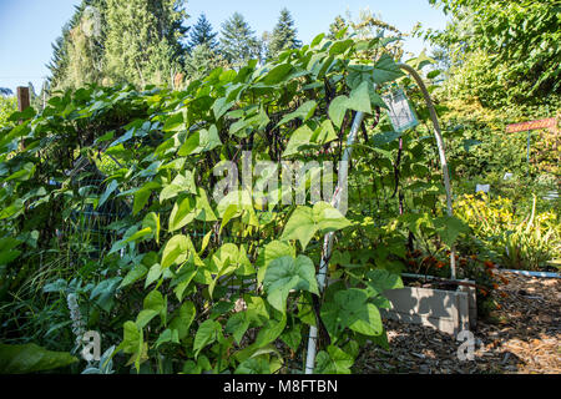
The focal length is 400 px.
depth to the wooden planter box seen at (434, 308) ... 2.80 m
depth at pixel (266, 326) ... 1.43 m
lens-to-pixel (403, 117) distance ... 1.85 m
